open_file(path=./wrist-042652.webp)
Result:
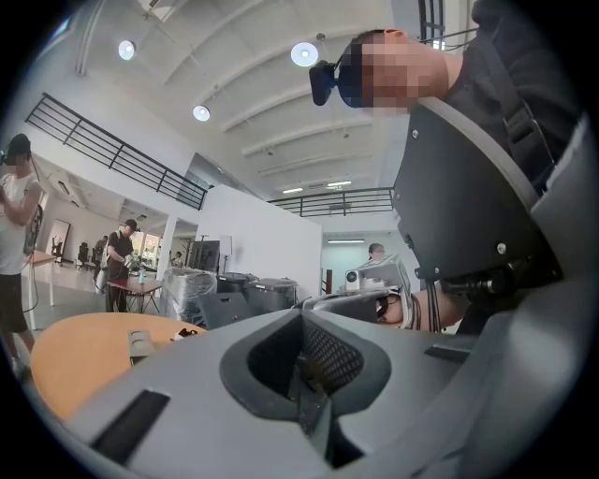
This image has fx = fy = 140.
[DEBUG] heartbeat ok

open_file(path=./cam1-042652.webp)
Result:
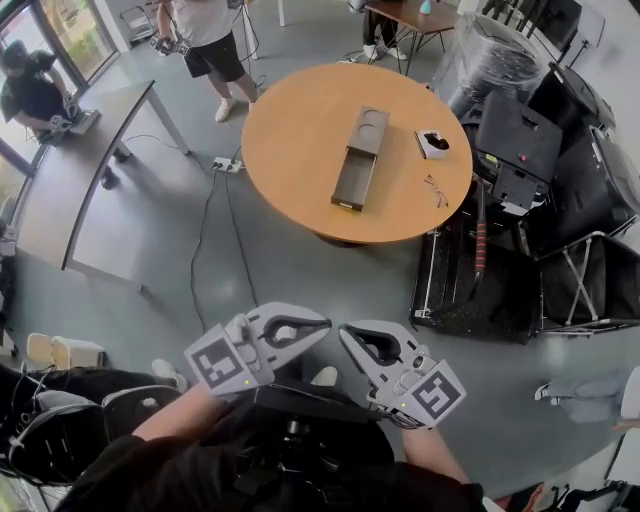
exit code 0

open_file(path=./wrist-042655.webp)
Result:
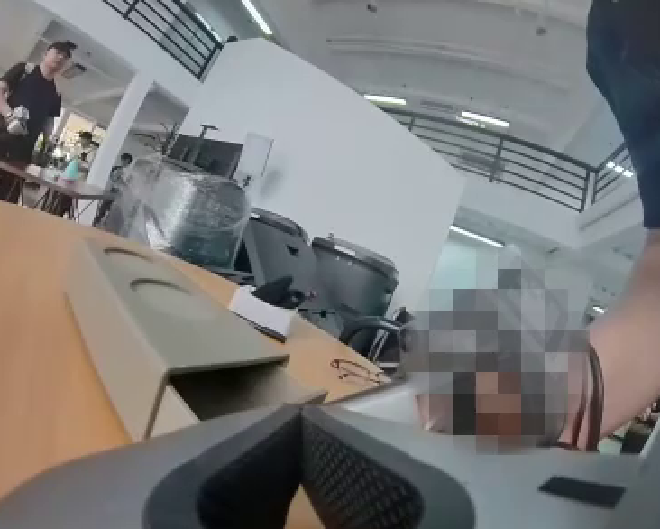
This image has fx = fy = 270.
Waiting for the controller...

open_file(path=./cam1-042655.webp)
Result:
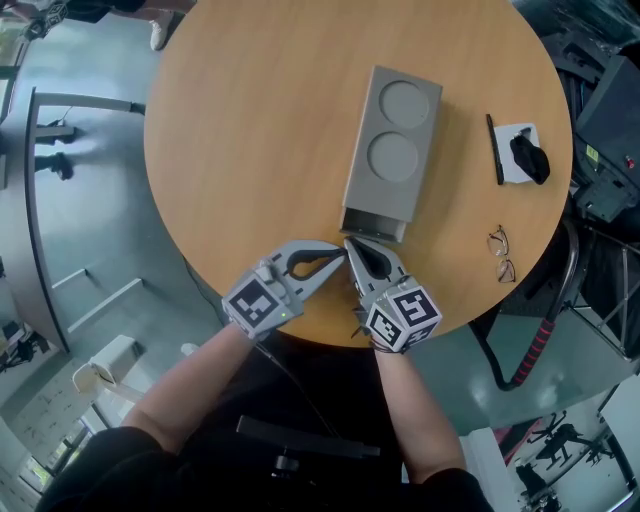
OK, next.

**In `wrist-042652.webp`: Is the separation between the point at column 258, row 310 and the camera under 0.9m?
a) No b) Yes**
a) No

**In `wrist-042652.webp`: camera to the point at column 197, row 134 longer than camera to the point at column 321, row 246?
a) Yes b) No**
a) Yes

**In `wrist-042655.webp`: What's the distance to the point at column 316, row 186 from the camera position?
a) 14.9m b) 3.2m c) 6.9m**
b) 3.2m

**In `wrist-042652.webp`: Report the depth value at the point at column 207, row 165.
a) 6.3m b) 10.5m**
a) 6.3m

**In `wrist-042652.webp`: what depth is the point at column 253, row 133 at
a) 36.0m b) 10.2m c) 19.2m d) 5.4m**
d) 5.4m

